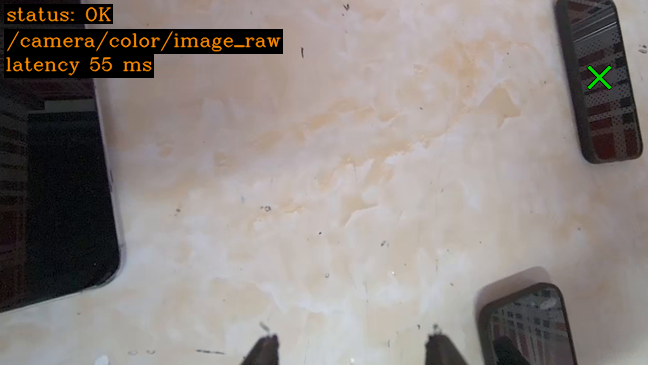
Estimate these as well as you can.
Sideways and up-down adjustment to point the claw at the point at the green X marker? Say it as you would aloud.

Right twenty-three centimetres, then up zero centimetres

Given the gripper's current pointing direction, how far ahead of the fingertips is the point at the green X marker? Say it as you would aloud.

Twenty-five centimetres

